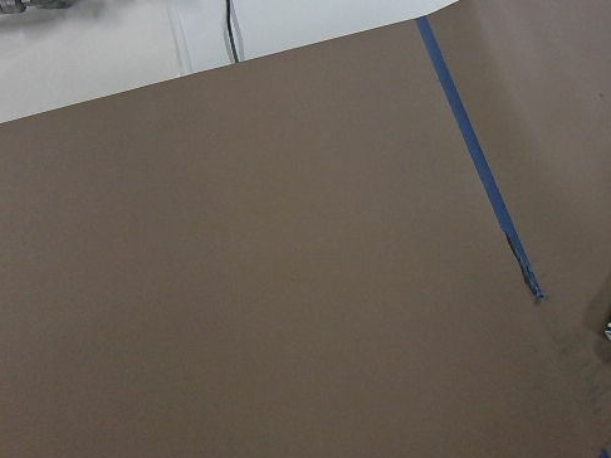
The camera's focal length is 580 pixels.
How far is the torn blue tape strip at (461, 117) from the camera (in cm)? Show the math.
True size ≈ 24.9 cm
Endpoints: (419, 18), (537, 297)
Size in the image = √((537 - 419)² + (297 - 18)²) = 303 px
Distance from the camera = focal length × true size / size in the image = 580 × 24.9 / 303 = 47.7 cm
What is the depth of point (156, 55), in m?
0.594
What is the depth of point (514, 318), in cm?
42.4
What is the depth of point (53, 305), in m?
0.410
